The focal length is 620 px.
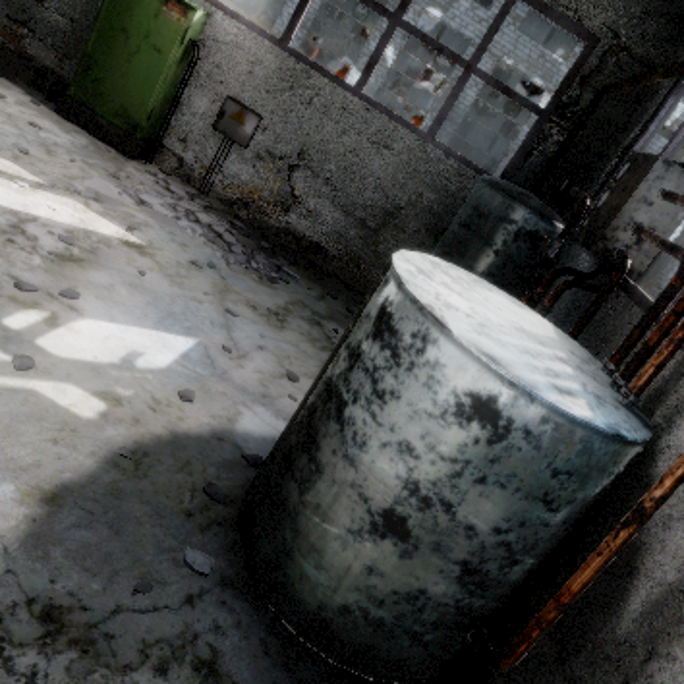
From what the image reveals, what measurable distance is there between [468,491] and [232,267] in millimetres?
5694

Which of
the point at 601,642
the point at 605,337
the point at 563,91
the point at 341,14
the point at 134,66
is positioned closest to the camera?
the point at 601,642

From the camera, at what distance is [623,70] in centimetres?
852

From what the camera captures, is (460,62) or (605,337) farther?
(460,62)

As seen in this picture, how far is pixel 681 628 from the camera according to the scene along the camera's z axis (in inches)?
107

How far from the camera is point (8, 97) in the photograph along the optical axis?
367 inches

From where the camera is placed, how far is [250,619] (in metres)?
3.87

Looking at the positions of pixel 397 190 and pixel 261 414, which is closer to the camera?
pixel 261 414

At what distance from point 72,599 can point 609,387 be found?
343 centimetres

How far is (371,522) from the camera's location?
11.7ft

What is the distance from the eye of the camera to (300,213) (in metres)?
10.1

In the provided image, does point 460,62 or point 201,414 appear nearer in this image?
point 201,414

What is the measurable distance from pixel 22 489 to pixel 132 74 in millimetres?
7569

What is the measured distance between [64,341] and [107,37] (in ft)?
20.5

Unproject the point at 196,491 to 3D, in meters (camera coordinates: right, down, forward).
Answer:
(-1.02, 1.05, 4.53)

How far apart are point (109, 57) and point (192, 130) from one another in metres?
1.53

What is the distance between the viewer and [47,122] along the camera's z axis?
30.5 feet

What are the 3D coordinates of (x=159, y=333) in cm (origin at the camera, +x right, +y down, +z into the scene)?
(-172, -10, 604)

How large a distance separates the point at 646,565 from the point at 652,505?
37 centimetres

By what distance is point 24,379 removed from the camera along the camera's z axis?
15.1 ft

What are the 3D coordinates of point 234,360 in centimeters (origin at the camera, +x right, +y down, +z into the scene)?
(-105, 17, 633)

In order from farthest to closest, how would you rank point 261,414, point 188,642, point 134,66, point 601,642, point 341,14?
point 341,14 → point 134,66 → point 261,414 → point 188,642 → point 601,642

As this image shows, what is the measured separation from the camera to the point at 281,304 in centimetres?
813
